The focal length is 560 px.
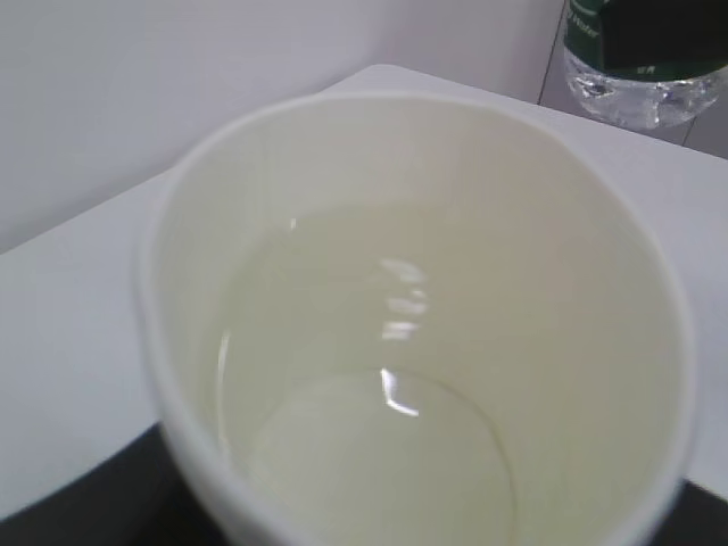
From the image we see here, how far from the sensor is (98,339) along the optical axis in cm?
36.3

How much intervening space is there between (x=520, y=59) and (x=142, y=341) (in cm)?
109.8

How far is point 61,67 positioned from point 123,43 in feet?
0.180

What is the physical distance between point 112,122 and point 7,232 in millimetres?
117

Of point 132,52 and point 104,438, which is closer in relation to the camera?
point 104,438

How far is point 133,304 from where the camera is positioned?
1.274 ft

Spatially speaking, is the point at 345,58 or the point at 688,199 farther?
the point at 345,58

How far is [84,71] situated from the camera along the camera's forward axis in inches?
16.57

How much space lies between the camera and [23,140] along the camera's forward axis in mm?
404

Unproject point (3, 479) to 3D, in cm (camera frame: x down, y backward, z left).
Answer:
(11.5, -28.8, 18.4)

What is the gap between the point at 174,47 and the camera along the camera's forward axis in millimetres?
487

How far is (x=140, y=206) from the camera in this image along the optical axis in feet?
1.578

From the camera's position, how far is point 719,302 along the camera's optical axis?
16.74 inches

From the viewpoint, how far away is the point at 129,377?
1.116 ft

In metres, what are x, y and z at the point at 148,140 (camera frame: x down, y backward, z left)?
(-0.102, -0.505, 0.193)

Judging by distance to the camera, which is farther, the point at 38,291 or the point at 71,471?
the point at 38,291

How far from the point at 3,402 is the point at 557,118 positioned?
602mm

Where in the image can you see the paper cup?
(433, 171)
